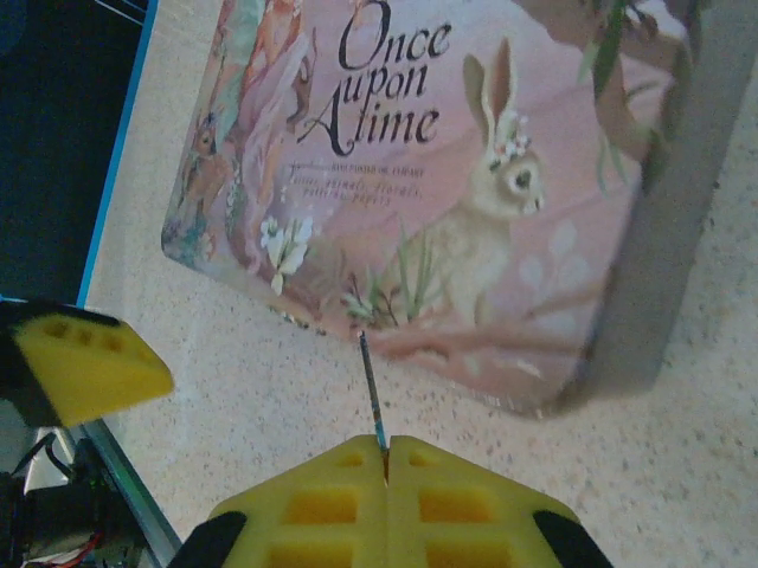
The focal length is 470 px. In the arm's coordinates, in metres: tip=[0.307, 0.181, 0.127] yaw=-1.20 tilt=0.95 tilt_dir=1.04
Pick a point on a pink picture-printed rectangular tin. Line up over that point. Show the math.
Pink picture-printed rectangular tin: pixel (409, 172)
Where the gripper would land: (586, 430)
Gap right in the image ≈ -0.017 m
Gap up in the image ≈ 0.082 m
Image right, in the arm's axes = (cos(yaw), sin(yaw)) = (cos(-1.20), sin(-1.20)) = (0.362, -0.932)
Image up, in the arm's axes = (-sin(yaw), cos(yaw)) = (0.932, 0.362)
Move = gap right × image right + gap up × image up = -0.017 × (0.362, -0.932) + 0.082 × (0.932, 0.362) = (0.070, 0.046) m
Goal = tip + move = (0.307, 0.181) + (0.070, 0.046) = (0.377, 0.227) m
Distance to move = √(0.070² + 0.046²) = 0.084 m
Already lined up (within 0.02 m)? 0.084 ≥ 0.02, so no
